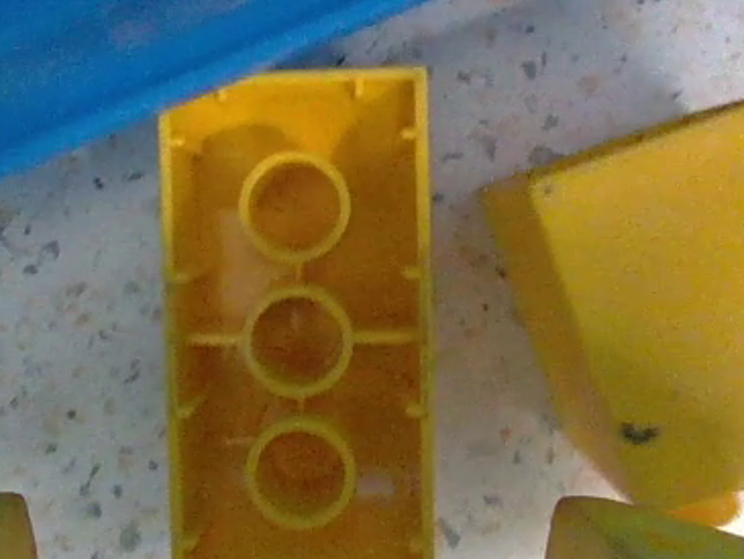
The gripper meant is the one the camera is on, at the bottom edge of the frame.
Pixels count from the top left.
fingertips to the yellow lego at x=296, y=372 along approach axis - 1.4 centimetres.
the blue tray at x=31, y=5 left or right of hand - Left.
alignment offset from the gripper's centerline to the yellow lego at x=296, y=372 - Right by 0.1 centimetres, up by 1.4 centimetres.
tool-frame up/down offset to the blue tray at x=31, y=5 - Up by 6.2 centimetres.
